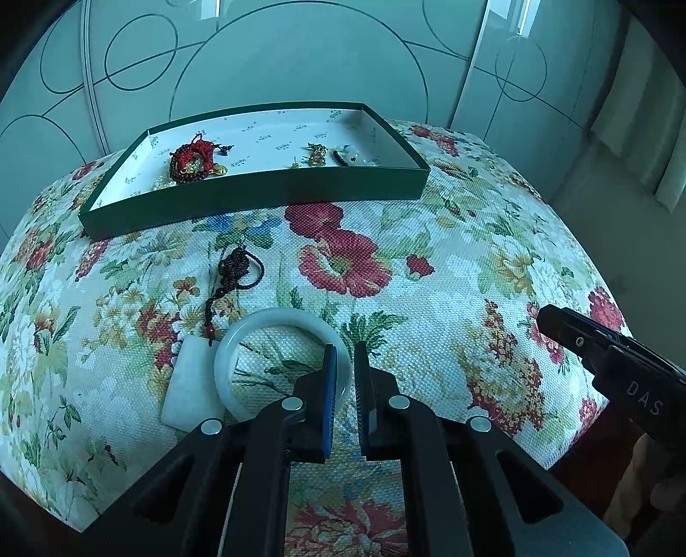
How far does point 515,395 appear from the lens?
0.446 ft

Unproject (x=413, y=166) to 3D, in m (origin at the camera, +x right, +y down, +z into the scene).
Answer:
(0.067, -0.120, 0.237)

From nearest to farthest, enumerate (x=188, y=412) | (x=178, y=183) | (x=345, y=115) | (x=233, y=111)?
(x=188, y=412)
(x=178, y=183)
(x=233, y=111)
(x=345, y=115)

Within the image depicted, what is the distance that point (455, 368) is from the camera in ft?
0.47

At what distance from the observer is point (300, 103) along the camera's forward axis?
0.31 meters

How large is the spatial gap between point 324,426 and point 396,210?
7.70 inches

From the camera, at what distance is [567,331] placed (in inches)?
4.28

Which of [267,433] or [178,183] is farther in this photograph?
[178,183]

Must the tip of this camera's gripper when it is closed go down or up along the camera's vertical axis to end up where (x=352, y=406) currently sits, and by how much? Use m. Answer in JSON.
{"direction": "down", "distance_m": 0.028}

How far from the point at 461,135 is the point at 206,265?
0.50 metres

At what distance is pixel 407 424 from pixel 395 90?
52.6cm

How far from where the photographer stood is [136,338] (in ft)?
0.42

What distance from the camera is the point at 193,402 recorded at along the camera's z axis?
4.37 inches

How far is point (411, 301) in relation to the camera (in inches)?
6.69

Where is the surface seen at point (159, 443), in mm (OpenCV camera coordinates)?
(-100, 84, 95)

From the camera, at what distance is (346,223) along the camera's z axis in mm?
208

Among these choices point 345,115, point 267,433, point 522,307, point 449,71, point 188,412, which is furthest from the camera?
point 449,71

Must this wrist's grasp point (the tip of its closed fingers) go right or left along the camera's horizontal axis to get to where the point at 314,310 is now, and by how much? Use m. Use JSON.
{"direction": "left", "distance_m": 0.019}

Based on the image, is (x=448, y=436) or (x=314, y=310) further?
(x=314, y=310)

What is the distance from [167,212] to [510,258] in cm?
31.1

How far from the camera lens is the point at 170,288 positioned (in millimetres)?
152

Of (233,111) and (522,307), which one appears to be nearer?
(522,307)

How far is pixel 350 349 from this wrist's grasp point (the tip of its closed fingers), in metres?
0.02

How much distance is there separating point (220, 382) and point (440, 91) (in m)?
0.58

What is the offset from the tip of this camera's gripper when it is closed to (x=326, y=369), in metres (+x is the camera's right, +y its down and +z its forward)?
(-0.008, -0.002, -0.030)

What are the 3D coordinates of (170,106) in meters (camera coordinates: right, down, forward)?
(-0.308, -0.315, 0.300)

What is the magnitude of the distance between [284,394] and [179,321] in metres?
0.08
